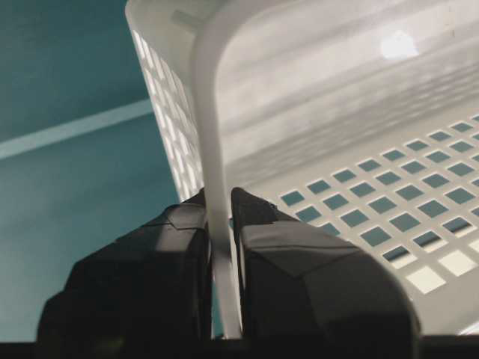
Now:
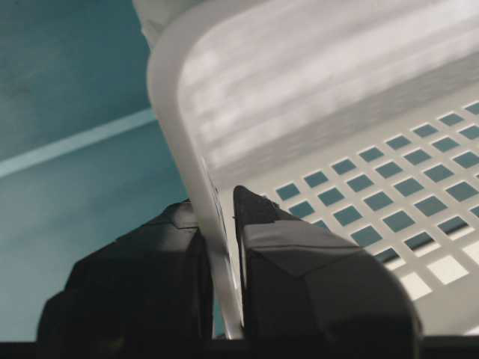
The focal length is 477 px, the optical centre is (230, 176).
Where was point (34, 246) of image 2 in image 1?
out of view
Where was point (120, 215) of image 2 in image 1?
[82, 224]
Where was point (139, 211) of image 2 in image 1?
[103, 219]
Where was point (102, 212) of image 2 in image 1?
[62, 219]
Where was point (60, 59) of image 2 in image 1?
[24, 45]
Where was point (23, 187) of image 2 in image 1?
out of view
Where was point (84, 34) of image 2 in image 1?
[54, 20]
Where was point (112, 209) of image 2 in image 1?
[73, 217]
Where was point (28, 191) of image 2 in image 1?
out of view
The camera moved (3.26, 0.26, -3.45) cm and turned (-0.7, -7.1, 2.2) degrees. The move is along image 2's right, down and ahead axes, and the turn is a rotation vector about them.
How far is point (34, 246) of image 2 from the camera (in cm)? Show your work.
Match in image 1: out of view, so can't triangulate
Depth by eye ≈ 47.1 cm
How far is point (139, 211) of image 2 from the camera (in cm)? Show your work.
Match in image 1: (103, 219)
Lens distortion: small
Corrected for the turn = (103, 219) rotated by (0.7, 7.1, -2.2) degrees = (166, 216)
Disparity in x = 166 - 139 = 27 px
Pixels from centre = 166 - 230 = -64 px
Depth = (focal length · move right - pixels from centre · move ahead) / disparity = (477 · 3.26 - (-64) · (-3.45)) / 27 = (1555.02 - 220.8) / 27 = 1334.22 / 27 = 49.4 cm
